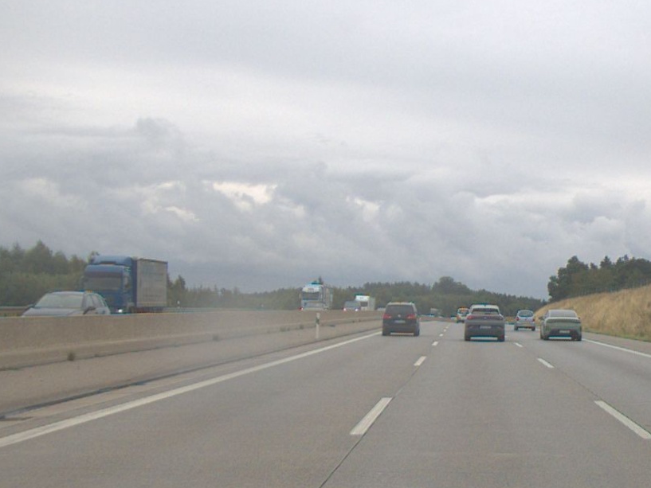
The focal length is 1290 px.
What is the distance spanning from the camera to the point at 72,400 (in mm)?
20869

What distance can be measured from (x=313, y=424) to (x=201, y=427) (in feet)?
4.56

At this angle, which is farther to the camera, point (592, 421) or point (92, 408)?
point (92, 408)

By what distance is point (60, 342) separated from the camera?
90.2 feet

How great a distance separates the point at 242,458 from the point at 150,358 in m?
18.9

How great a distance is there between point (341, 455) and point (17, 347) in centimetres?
1328

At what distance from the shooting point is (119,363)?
1146 inches

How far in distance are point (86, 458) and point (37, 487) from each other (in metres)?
2.02

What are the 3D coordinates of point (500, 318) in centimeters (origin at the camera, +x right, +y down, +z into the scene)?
(770, 312, 5652)

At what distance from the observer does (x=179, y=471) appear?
39.2ft

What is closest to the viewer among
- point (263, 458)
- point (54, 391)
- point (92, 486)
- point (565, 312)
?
point (92, 486)

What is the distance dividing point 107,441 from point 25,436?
1.04 meters

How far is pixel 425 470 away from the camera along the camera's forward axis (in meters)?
11.9

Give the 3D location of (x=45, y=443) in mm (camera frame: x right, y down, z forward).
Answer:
(-2994, 2052, 14389)

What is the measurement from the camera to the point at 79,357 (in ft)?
92.5

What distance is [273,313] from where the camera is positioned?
188 ft

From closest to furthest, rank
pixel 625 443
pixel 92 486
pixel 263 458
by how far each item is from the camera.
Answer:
pixel 92 486
pixel 263 458
pixel 625 443

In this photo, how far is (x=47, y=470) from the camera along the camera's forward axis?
11974 mm

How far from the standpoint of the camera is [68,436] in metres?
15.2

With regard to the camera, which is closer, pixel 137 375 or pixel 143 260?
pixel 137 375

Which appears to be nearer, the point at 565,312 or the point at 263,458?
the point at 263,458

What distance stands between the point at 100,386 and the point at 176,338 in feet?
47.2

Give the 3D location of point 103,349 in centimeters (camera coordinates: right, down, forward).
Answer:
(-502, 233, 3047)
